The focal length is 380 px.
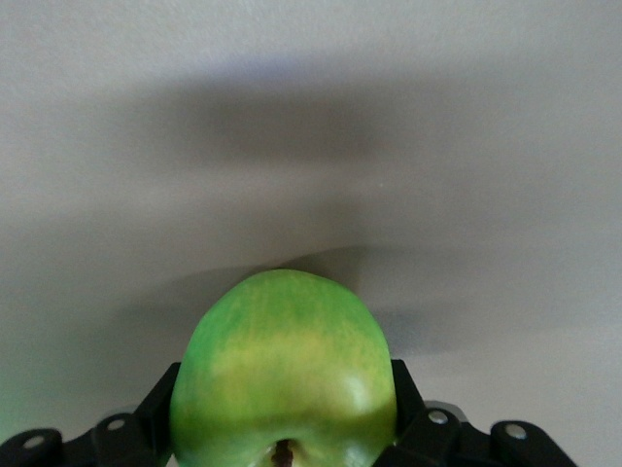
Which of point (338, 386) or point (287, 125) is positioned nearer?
point (338, 386)

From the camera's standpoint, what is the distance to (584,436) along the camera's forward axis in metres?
0.218

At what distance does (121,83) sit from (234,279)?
0.276 ft

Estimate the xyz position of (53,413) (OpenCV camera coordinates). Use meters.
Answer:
(-0.141, 0.097, 0.203)

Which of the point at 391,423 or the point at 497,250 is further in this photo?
the point at 497,250

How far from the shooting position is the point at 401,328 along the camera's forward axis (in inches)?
6.89

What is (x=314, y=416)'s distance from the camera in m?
0.106

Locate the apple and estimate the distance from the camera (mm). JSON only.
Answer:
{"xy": [283, 375], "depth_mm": 106}

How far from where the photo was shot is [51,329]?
173 millimetres

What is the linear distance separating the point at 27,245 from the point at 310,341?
124 mm

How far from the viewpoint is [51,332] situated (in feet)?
0.570

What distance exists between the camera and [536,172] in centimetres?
13.9

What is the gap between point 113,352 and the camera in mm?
181

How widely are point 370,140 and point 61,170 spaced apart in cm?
11.2

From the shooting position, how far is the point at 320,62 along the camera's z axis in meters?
0.119

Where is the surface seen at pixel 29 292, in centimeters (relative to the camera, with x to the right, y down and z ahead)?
(-12.4, 2.5, 16.2)

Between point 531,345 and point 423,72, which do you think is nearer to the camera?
point 423,72

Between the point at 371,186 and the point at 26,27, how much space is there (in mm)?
120
